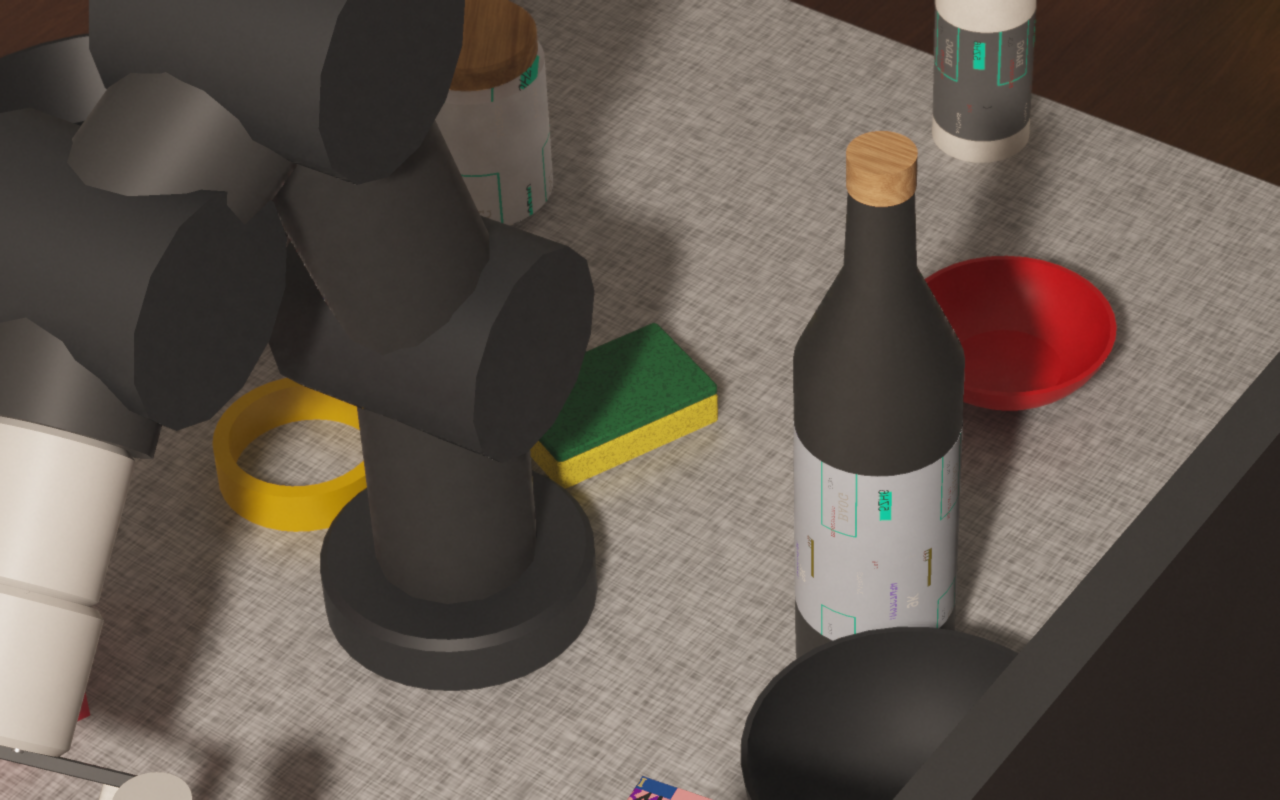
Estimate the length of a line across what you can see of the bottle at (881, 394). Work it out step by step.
True span ≈ 7.5 cm
Opposite edges: (793, 394), (963, 394)
Span in the image = 963 - 793 = 170 px
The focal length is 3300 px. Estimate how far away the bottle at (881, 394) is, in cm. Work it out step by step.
Distance = focal length · true span / span in the image = 3300 · 7.5 / 170 = 145.6 cm
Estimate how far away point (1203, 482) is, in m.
1.119
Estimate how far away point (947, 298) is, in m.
1.747
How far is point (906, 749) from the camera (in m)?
1.525
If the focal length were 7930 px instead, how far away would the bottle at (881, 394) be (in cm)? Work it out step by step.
Distance = focal length · true span / span in the image = 7930 · 7.5 / 170 = 349.9 cm
